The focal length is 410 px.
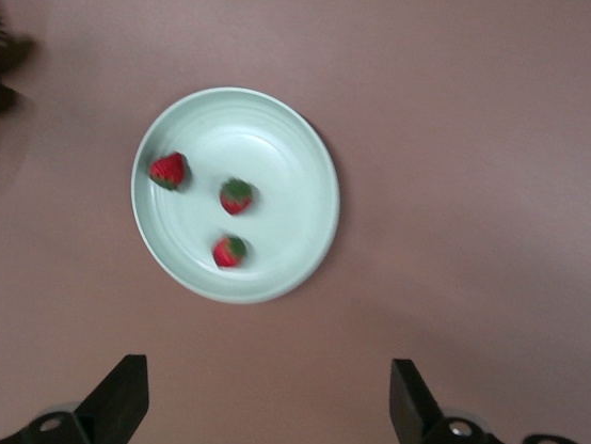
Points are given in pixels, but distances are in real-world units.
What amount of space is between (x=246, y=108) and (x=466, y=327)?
290 mm

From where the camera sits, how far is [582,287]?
1.198 ft

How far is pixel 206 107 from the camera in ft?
1.25

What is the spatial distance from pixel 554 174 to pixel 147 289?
16.10 inches

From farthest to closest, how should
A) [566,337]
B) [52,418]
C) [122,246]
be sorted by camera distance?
[122,246]
[566,337]
[52,418]

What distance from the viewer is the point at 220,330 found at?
43.9 cm

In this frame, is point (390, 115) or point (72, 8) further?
point (72, 8)

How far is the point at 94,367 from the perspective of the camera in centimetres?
47.9

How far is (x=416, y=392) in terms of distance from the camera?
0.404 ft

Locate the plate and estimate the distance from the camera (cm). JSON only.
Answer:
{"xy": [292, 168], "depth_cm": 38.5}

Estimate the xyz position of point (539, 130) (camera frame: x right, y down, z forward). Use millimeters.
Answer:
(206, -77, 347)

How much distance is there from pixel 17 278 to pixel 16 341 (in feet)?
0.27

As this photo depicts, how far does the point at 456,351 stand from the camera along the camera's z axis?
0.40m

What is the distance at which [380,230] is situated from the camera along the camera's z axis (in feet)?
1.27

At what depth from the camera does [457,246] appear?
1.238 ft

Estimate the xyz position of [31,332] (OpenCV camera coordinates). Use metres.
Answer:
(-0.313, 0.131, 0.485)

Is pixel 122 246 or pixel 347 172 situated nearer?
pixel 347 172

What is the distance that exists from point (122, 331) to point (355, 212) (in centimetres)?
29.3
